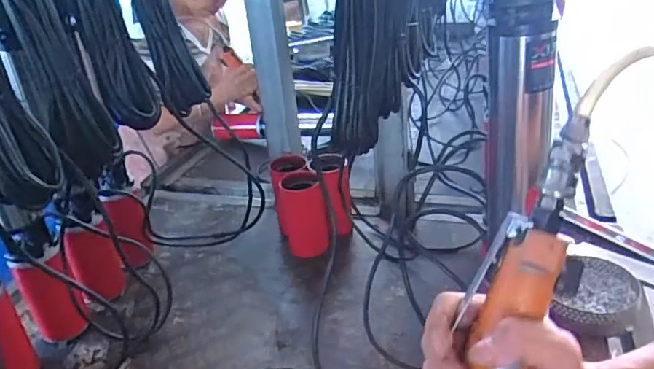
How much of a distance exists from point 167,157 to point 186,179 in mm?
218

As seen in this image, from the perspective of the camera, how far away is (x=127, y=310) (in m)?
0.90

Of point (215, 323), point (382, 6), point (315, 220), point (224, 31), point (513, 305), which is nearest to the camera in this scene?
point (513, 305)

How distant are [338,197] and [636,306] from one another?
0.51m

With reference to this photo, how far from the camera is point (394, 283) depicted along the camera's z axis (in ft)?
2.90

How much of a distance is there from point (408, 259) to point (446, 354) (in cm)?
61.2

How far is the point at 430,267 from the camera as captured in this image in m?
0.90

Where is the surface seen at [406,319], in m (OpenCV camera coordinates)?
(0.126, 0.215, 0.815)

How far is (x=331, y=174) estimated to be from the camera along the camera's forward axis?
953 mm

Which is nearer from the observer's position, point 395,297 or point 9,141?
point 9,141

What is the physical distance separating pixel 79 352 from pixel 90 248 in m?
0.17

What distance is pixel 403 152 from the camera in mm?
982

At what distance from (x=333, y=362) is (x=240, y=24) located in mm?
1140

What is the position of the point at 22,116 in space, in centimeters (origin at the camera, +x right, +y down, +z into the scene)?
(-30.5, -6.8, 51.0)

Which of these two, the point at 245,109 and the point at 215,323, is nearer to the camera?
the point at 215,323

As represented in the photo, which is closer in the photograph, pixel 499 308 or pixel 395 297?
pixel 499 308

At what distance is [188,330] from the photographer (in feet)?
2.76

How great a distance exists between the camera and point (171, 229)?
44.97 inches

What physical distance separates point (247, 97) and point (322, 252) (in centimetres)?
62.1

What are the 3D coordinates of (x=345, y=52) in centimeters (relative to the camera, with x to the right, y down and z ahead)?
(2.0, -14.1, 54.5)

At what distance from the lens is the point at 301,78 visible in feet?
5.84

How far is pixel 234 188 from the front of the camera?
1.29 meters

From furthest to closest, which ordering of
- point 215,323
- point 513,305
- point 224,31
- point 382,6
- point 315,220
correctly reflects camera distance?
point 224,31
point 315,220
point 215,323
point 382,6
point 513,305
